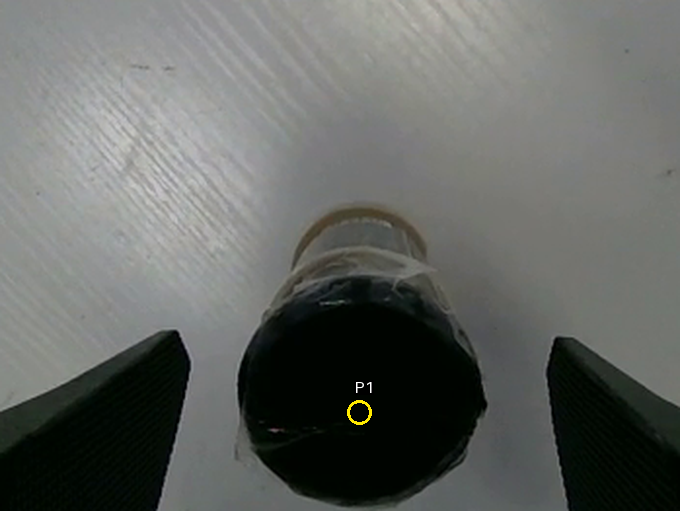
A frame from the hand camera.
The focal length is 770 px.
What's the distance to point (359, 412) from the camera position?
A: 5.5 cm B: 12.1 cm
B
